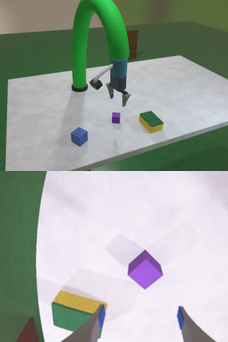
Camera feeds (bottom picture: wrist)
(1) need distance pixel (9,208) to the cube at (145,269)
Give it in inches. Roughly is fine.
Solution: Just about 46 inches.
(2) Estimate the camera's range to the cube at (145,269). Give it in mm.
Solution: Looks like 201 millimetres.
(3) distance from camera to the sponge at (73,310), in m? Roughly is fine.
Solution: Close to 0.24 metres.
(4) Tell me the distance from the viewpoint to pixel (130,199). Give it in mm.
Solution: Close to 201 millimetres.
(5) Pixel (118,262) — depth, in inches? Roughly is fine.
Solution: 9 inches.
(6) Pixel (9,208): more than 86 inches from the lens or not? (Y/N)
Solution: N.
